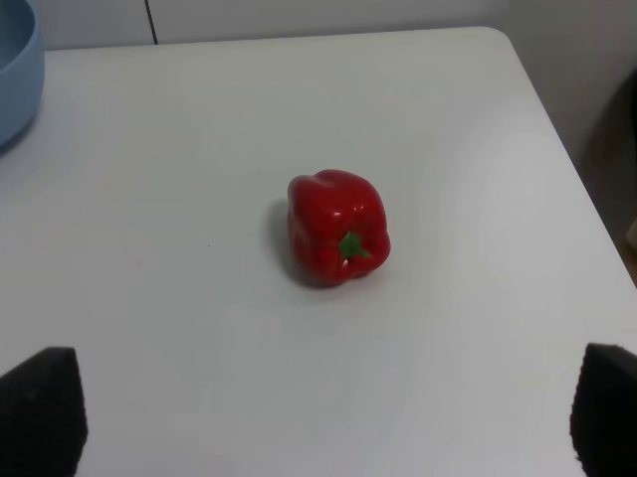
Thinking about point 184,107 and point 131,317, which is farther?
point 184,107

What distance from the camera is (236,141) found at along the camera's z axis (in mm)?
564

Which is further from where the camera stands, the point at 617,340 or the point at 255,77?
the point at 255,77

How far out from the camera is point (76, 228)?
0.496 m

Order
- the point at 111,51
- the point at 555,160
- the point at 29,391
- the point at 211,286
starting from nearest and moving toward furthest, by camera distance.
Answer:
the point at 29,391 < the point at 211,286 < the point at 555,160 < the point at 111,51

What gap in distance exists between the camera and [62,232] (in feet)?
1.617

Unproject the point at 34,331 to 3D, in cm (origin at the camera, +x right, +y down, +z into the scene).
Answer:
(-20.2, 6.4, 43.4)

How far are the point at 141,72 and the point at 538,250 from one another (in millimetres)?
432

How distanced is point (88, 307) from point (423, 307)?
248mm

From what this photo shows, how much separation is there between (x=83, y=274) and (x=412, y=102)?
348 millimetres

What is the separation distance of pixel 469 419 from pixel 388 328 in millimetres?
83

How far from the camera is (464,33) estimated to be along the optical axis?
675 mm

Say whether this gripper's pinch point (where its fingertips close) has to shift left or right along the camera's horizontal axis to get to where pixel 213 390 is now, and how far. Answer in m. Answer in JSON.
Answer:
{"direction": "left", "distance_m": 0.074}

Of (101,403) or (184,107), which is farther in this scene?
(184,107)

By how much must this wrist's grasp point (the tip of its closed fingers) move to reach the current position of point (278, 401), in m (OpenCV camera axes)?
(-0.030, 0.076, 0.280)

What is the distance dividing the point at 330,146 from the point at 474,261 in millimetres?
175

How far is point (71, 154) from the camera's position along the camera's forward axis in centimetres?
55.2

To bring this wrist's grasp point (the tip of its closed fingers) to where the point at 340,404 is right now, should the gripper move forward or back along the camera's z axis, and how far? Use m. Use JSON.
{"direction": "forward", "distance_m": 0.278}

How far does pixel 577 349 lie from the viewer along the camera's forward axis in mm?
423

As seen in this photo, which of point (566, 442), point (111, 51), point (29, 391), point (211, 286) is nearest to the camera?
point (29, 391)

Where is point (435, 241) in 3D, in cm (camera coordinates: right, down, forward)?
(9.7, 0.0, 48.6)

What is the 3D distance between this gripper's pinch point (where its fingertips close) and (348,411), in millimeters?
287

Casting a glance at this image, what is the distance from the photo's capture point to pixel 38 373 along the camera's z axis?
0.102 meters

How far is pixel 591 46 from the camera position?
75.0 centimetres

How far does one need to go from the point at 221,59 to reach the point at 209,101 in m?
0.073

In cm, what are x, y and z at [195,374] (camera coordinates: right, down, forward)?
(-8.2, 9.1, 41.2)

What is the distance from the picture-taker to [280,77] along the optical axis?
2.055 ft
